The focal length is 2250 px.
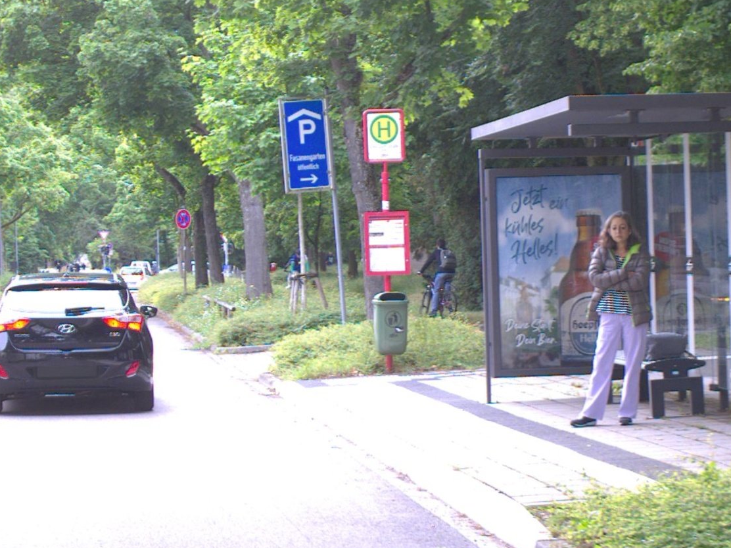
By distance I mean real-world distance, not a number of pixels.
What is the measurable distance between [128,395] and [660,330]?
24.7ft

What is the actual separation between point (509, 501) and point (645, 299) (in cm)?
467

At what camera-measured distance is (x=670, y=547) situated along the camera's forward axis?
965 cm

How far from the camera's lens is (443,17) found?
94.7 ft

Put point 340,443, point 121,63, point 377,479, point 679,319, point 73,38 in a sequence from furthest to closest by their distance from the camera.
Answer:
1. point 73,38
2. point 121,63
3. point 679,319
4. point 340,443
5. point 377,479

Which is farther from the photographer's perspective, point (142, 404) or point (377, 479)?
point (142, 404)

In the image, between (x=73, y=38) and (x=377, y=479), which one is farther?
(x=73, y=38)

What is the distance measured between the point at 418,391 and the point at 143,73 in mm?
26585

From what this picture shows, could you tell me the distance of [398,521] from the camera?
12995 millimetres

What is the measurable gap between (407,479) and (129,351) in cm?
731

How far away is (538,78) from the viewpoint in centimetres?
3758

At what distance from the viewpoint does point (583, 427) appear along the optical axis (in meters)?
17.1

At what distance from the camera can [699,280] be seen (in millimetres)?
20436

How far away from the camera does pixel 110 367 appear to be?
22.4m

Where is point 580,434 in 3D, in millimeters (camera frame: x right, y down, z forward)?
(1587, 1175, 16632)

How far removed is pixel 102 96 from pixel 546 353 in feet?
111

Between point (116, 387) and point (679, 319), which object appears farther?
point (116, 387)

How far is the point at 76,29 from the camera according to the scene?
5231 cm

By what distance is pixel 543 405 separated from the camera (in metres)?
19.8

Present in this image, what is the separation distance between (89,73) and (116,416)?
30275 mm

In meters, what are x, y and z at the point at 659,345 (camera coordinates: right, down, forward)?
(2.22, 0.54, 17.15)

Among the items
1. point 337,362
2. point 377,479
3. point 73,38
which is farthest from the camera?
point 73,38

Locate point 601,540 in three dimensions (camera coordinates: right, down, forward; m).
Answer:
(1.07, 1.20, 10.26)
